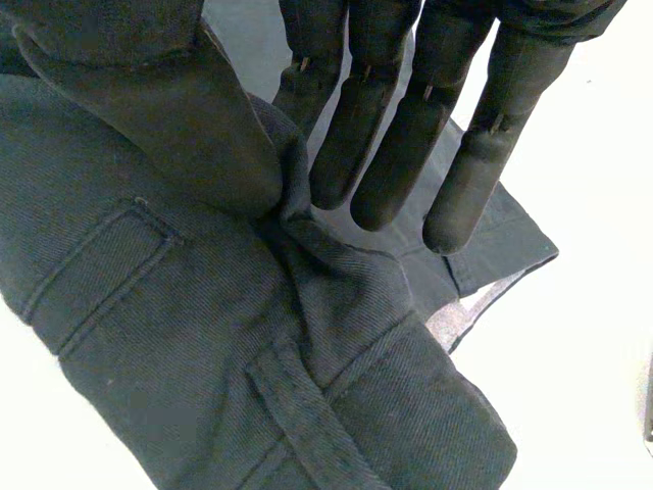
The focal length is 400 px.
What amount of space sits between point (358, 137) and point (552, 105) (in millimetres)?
634

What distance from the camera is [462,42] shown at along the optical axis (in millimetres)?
110

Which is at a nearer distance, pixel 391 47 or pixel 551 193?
pixel 391 47

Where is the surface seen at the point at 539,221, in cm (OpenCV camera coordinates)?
(21.7, -2.1, 40.1)

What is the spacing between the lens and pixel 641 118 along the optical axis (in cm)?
56.7

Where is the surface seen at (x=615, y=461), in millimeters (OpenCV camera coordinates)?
(198, 149, 270)

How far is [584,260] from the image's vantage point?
0.423 meters

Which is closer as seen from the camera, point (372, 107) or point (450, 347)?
point (372, 107)

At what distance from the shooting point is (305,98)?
129mm

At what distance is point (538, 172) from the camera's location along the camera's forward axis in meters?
0.484

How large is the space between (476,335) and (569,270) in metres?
0.202

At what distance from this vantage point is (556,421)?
0.253 meters

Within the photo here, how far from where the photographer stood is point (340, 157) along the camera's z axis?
0.428 feet

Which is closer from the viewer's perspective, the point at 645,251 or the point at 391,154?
the point at 391,154

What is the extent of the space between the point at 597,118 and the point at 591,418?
0.497 metres

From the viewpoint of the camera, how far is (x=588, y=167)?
2.054 ft
